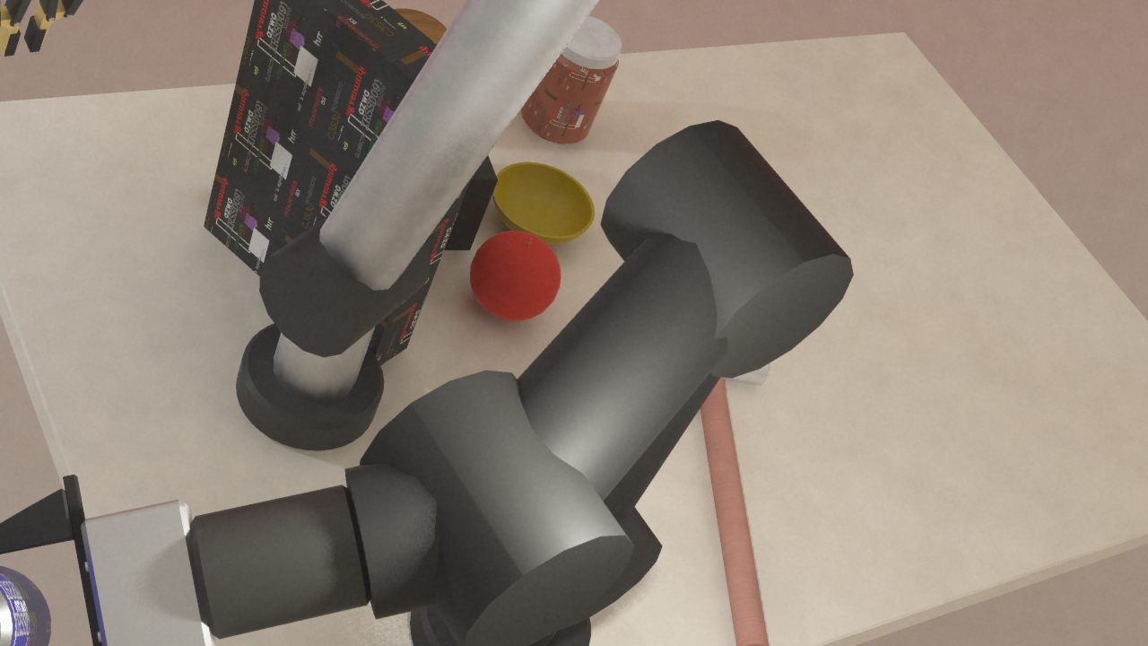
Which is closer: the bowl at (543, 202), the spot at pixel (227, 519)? Going with the spot at pixel (227, 519).
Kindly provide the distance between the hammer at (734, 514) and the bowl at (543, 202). Just about 38cm.
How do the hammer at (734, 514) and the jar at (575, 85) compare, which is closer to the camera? Pretty sure it's the hammer.
